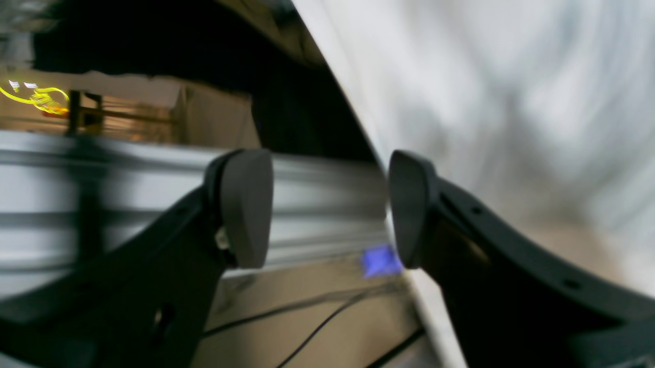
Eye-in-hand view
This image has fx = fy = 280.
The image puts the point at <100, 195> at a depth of 131mm.
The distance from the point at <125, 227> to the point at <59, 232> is 24mm.
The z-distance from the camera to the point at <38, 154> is 122mm.
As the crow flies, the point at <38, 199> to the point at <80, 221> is 17mm.
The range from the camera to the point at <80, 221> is 125mm.
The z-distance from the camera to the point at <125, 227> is 136mm.
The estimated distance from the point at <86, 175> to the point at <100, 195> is 11mm.
